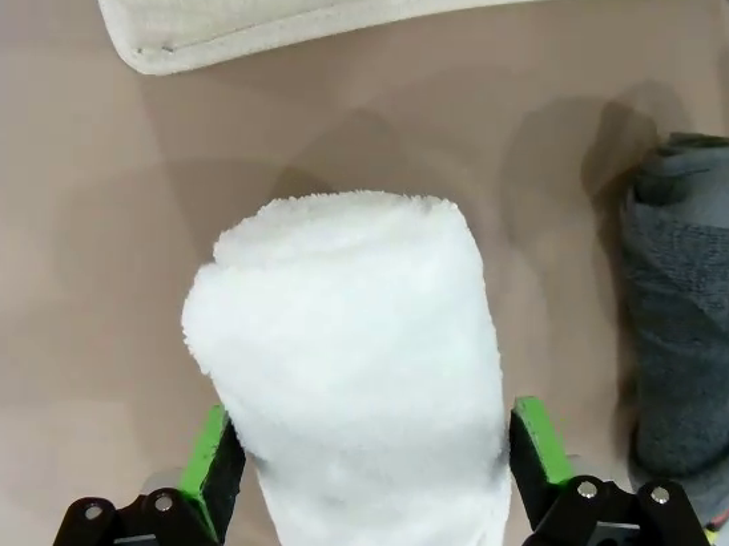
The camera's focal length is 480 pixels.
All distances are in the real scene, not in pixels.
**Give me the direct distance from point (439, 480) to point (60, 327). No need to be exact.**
14 centimeters

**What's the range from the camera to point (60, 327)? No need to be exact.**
16 centimeters

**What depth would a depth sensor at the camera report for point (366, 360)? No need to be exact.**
11 centimeters

